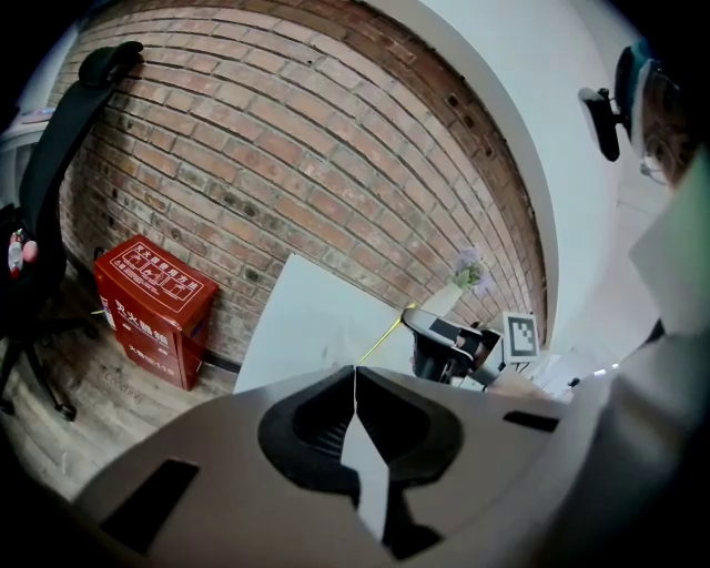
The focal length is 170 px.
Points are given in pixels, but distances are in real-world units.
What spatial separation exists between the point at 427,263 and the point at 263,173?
56.4 cm

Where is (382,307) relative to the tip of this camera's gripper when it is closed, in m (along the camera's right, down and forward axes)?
(0.084, 0.028, 0.454)

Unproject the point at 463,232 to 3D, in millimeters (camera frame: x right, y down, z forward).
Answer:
(378, -182, 515)

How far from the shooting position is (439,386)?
73mm

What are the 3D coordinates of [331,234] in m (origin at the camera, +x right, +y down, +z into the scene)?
(-0.067, -0.138, 0.454)

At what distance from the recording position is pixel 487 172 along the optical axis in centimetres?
41.0

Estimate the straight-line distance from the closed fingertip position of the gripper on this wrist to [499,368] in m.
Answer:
0.174

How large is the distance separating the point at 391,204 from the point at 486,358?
42.0 cm

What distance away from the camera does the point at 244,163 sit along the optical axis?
0.319 metres

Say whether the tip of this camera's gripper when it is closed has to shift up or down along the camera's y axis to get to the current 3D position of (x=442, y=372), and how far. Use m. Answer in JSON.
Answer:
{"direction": "down", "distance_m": 0.081}

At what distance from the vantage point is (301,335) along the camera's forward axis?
0.264m

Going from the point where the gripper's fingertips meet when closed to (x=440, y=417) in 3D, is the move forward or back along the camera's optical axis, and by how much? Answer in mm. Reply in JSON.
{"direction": "back", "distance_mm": 62}

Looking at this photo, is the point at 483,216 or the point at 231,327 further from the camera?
the point at 231,327

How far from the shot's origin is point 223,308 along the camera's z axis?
51.4 centimetres

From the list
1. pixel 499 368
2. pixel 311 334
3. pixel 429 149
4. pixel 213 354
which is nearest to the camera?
pixel 499 368

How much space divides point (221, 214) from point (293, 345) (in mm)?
415

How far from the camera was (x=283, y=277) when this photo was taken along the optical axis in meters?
0.343

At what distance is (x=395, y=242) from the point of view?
49.7cm

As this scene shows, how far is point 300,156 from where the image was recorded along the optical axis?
0.339 meters

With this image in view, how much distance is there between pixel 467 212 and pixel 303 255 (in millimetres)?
551

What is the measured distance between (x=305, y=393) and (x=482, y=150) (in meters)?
0.707

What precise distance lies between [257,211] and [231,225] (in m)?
0.092

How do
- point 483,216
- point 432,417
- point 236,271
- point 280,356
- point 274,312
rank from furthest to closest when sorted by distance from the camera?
point 483,216 > point 236,271 > point 274,312 > point 280,356 > point 432,417

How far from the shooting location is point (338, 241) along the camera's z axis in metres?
0.467

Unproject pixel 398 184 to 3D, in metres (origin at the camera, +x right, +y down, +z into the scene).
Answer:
(0.119, -0.271, 0.410)

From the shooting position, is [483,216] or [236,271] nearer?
[236,271]
